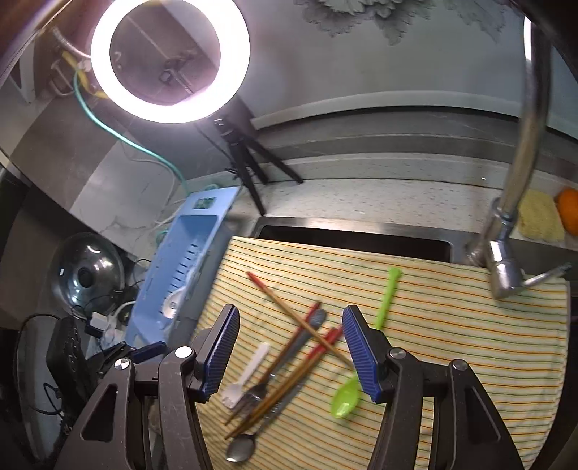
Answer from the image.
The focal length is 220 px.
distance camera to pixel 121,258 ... 635 mm.
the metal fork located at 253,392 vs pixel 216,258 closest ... The metal fork located at 253,392.
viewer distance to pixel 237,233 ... 455 mm.
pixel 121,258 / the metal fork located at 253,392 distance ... 703 mm.
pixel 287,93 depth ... 328 mm.
